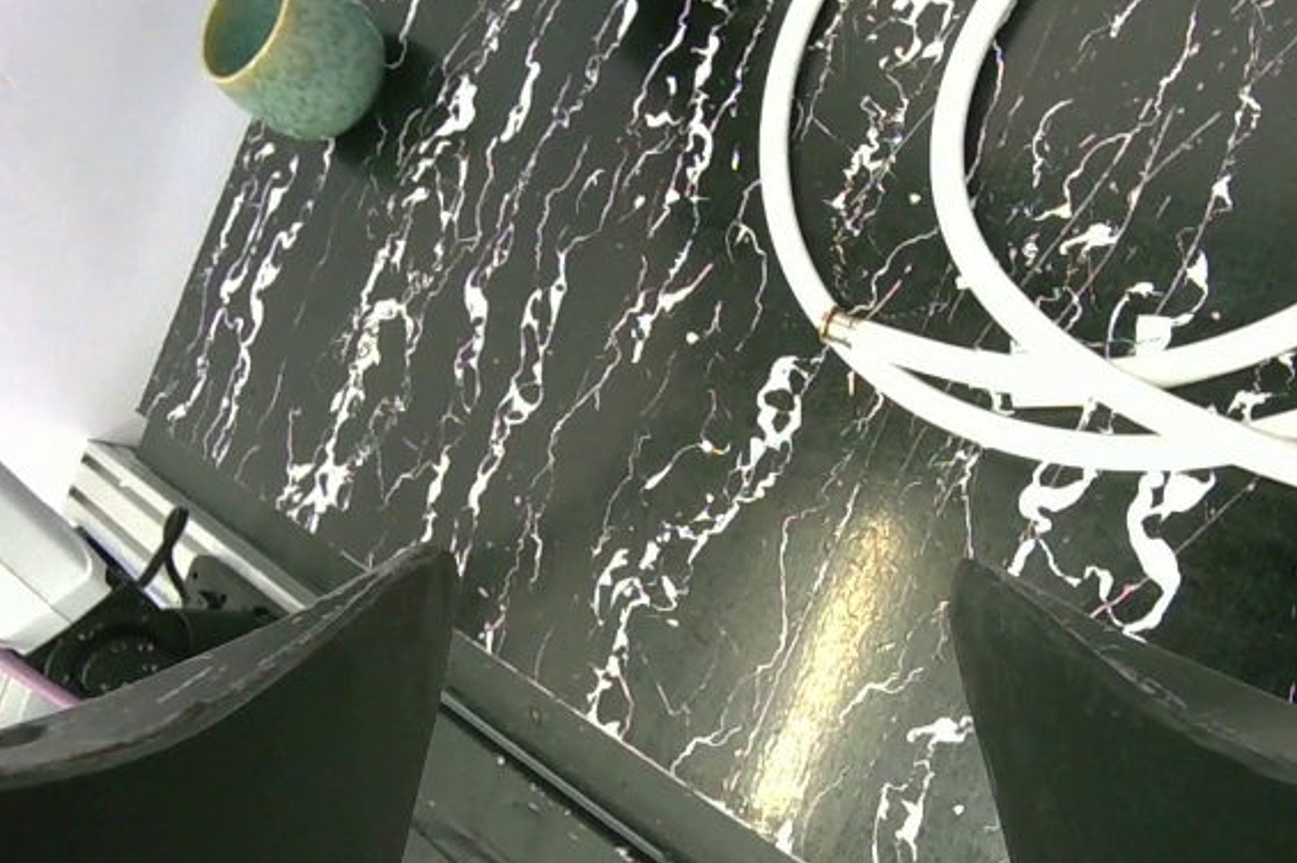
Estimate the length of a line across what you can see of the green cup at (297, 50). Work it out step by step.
Real span ≈ 12.3 cm
Edge pixels: (212, 8), (376, 90)
Span in the image = √((376 − 212)² + (90 − 8)²) = 183 px
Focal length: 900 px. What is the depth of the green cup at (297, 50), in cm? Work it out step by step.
Distance from the camera = focal length × real span ÷ span in the image = 900 × 12.3 ÷ 183 = 60.5 cm
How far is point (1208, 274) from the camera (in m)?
0.342
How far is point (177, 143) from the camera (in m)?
0.703
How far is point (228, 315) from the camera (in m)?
0.671
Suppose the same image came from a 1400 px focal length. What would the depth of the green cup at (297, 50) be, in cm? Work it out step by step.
Distance from the camera = focal length × real span ÷ span in the image = 1400 × 12.3 ÷ 183 = 94.1 cm
